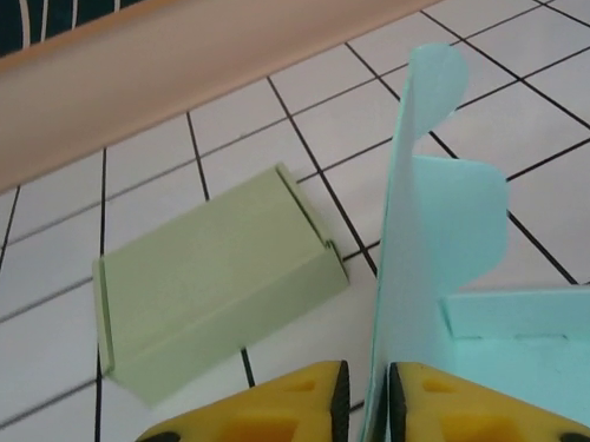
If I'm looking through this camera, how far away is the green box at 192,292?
0.289 m
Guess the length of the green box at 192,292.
0.152 m
